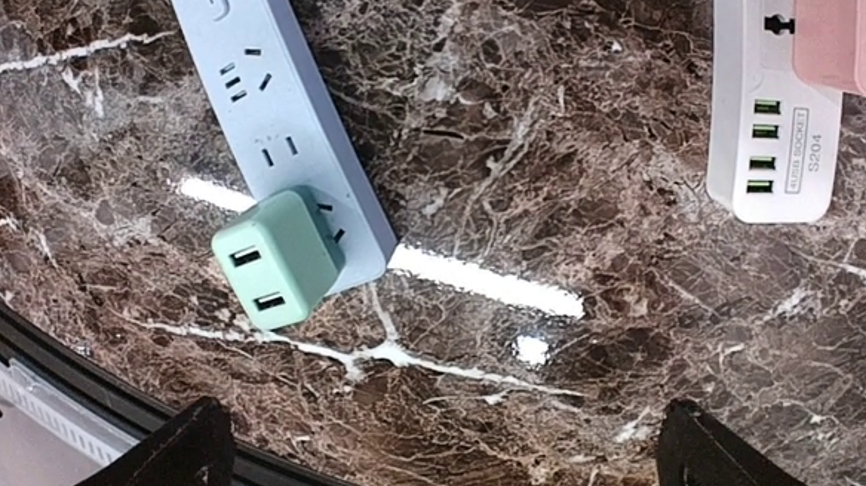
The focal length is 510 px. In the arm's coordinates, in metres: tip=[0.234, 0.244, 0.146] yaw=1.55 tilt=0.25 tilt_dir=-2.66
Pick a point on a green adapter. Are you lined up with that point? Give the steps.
Green adapter: at (278, 258)
Where the gripper would land: (486, 227)
Gap right in the image ≈ -0.065 m
Gap up in the image ≈ 0.010 m (as if seen from straight overhead; perspective puts the point's pixel below the landing spot)
Image right, in the arm's axes = (cos(yaw), sin(yaw)) = (cos(1.55), sin(1.55)) = (0.021, 1.000)
Image up, in the arm's axes = (-sin(yaw), cos(yaw)) = (-1.000, 0.021)
Move = gap right × image right + gap up × image up = -0.065 × (0.021, 1.000) + 0.010 × (-1.000, 0.021) = (-0.011, -0.065) m
Target = tip + move = (0.234, 0.244) + (-0.011, -0.065) = (0.223, 0.179) m
Length of the move = √((-0.011)² + (-0.065)²) = 0.066 m
Lined up (within 0.02 m)? 0.066 ≥ 0.02, so no
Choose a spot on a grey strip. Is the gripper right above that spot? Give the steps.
Grey strip: at (267, 132)
Where the gripper would land: (486, 227)
Gap right in the image ≈ -0.088 m
Gap up in the image ≈ 0.045 m
Image right, in the arm's axes = (cos(yaw), sin(yaw)) = (cos(1.55), sin(1.55)) = (0.021, 1.000)
Image up, in the arm's axes = (-sin(yaw), cos(yaw)) = (-1.000, 0.021)
Move = gap right × image right + gap up × image up = -0.088 × (0.021, 1.000) + 0.045 × (-1.000, 0.021) = (-0.047, -0.087) m
Target = tip + move = (0.234, 0.244) + (-0.047, -0.087) = (0.187, 0.157) m
Length of the move = √((-0.047)² + (-0.087)²) = 0.099 m
Lined up (within 0.02 m)? 0.099 ≥ 0.02, so no
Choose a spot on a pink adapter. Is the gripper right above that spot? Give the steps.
Pink adapter: at (856, 31)
Where the gripper would land: (486, 227)
Gap right in the image ≈ 0.120 m
Gap up in the image ≈ 0.089 m
Image right, in the arm's axes = (cos(yaw), sin(yaw)) = (cos(1.55), sin(1.55)) = (0.021, 1.000)
Image up, in the arm's axes = (-sin(yaw), cos(yaw)) = (-1.000, 0.021)
Move = gap right × image right + gap up × image up = 0.120 × (0.021, 1.000) + 0.089 × (-1.000, 0.021) = (-0.086, 0.122) m
Target = tip + move = (0.234, 0.244) + (-0.086, 0.122) = (0.148, 0.366) m
Length of the move = √((-0.086)² + 0.122²) = 0.149 m
Lined up (within 0.02 m)? 0.149 ≥ 0.02, so no
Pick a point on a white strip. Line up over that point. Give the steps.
White strip: at (771, 132)
Where the gripper would land: (486, 227)
Gap right in the image ≈ 0.114 m
Gap up in the image ≈ 0.049 m
Image right, in the arm's axes = (cos(yaw), sin(yaw)) = (cos(1.55), sin(1.55)) = (0.021, 1.000)
Image up, in the arm's axes = (-sin(yaw), cos(yaw)) = (-1.000, 0.021)
Move = gap right × image right + gap up × image up = 0.114 × (0.021, 1.000) + 0.049 × (-1.000, 0.021) = (-0.047, 0.115) m
Target = tip + move = (0.234, 0.244) + (-0.047, 0.115) = (0.187, 0.359) m
Length of the move = √((-0.047)² + 0.115²) = 0.124 m
Lined up already (within 0.02 m)? 0.124 ≥ 0.02, so no
